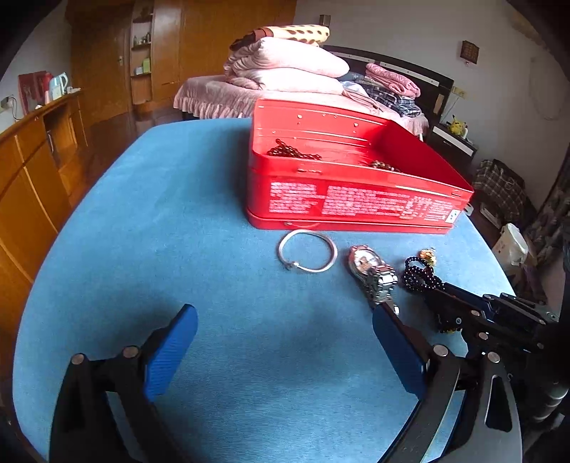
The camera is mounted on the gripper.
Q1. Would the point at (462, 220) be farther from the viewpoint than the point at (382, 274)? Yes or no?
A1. yes

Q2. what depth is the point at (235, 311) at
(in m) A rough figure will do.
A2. 0.14 metres

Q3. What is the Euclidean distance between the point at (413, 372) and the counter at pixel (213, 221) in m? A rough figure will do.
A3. 0.18 metres

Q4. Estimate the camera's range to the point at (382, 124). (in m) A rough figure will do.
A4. 0.33 metres

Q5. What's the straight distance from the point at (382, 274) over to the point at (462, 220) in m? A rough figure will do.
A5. 0.24 metres

